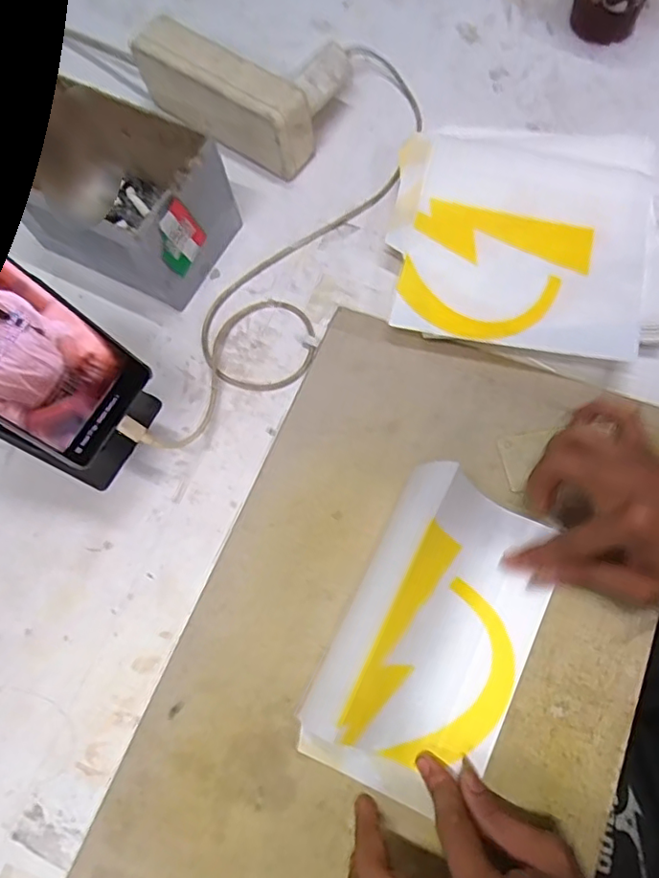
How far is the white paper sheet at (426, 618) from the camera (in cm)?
34.2
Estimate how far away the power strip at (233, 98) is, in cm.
48.1
